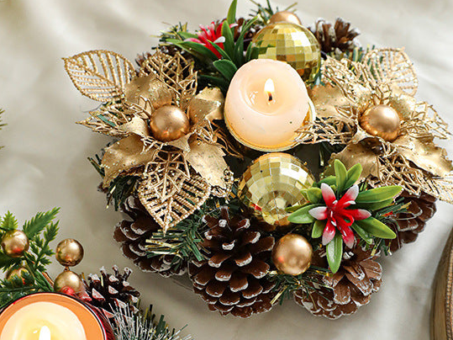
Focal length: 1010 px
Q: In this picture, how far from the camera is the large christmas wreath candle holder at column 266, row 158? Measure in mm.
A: Depth: 462 mm.
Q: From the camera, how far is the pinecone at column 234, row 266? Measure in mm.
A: That's 459 mm.
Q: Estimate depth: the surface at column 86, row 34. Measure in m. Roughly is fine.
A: 0.58 m.
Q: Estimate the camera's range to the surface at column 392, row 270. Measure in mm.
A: 515 mm, roughly.
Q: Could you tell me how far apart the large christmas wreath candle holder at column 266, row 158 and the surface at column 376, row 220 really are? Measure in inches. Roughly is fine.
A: My estimate is 2 in.
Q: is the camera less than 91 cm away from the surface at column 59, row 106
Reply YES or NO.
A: YES
